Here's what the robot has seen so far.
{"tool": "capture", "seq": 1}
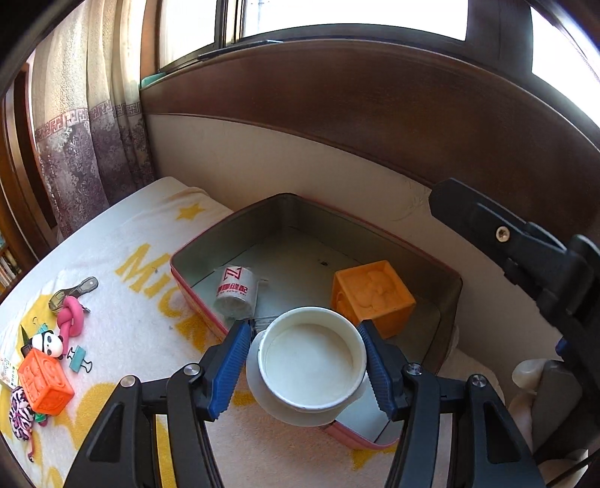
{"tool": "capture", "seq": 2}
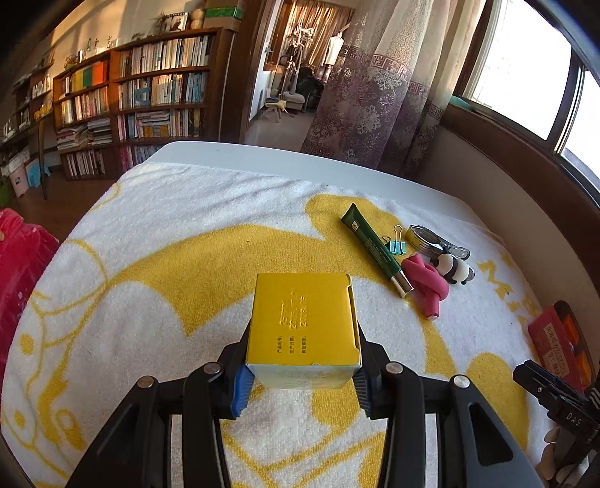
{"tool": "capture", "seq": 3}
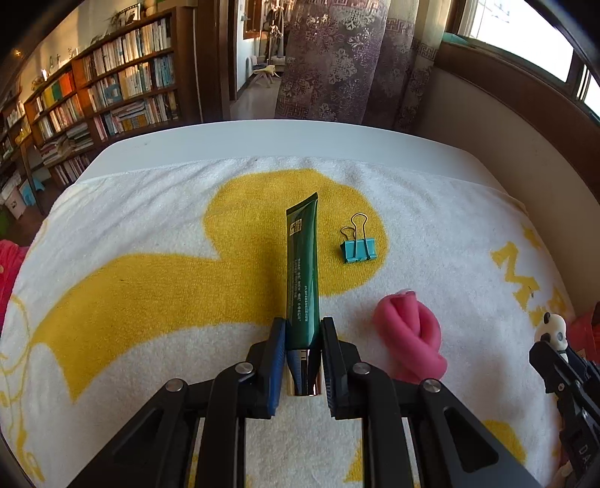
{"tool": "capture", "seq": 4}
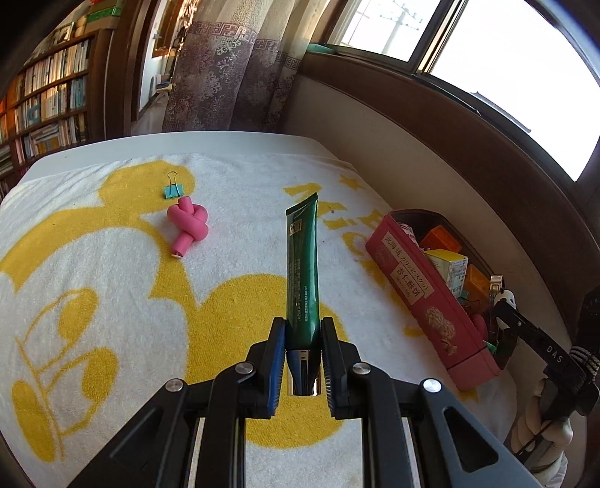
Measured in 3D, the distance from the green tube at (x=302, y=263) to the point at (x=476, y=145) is 0.372 metres.
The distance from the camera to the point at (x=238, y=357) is 0.162 metres.
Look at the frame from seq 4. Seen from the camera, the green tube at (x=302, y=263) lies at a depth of 0.126 metres.
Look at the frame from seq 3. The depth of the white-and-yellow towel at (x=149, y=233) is 0.166 metres.
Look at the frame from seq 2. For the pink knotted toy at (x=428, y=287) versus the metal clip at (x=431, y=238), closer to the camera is the pink knotted toy.
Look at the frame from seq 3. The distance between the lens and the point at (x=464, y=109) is 0.407 metres.
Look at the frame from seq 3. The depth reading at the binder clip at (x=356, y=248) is 0.165 metres.
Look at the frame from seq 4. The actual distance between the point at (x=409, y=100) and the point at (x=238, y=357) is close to 0.524 metres.
